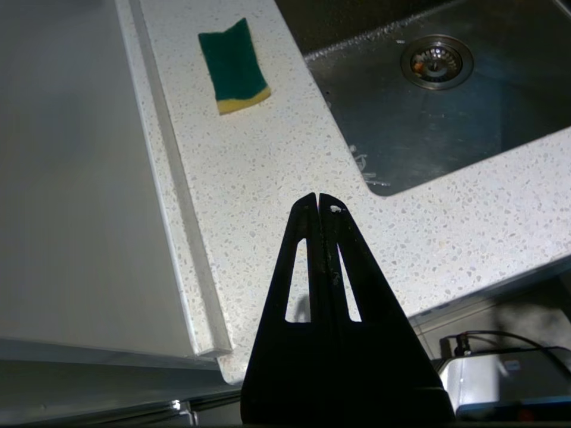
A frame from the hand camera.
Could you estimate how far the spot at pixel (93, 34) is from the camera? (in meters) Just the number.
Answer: 0.314
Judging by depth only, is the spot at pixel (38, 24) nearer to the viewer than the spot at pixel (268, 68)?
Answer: yes
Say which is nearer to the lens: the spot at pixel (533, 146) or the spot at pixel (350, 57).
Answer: spot at pixel (533, 146)
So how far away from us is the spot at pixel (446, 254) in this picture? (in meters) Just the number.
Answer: 0.310
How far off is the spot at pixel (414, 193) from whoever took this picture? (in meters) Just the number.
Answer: 0.334
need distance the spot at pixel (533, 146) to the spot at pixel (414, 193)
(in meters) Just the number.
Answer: 0.110
